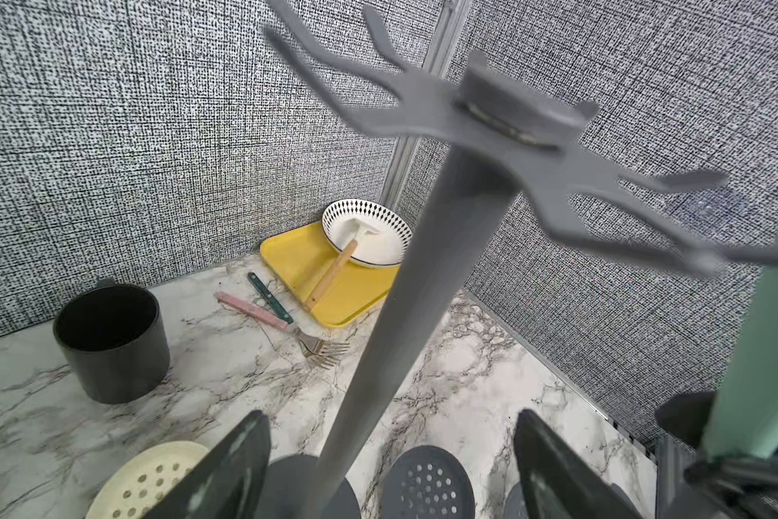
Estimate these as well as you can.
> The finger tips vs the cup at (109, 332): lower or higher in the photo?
The finger tips are lower in the photo.
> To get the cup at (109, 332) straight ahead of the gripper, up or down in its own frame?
Shift down.
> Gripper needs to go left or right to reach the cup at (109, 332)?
Left, that's it.
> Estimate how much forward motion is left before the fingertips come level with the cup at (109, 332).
Around 201 mm to go.
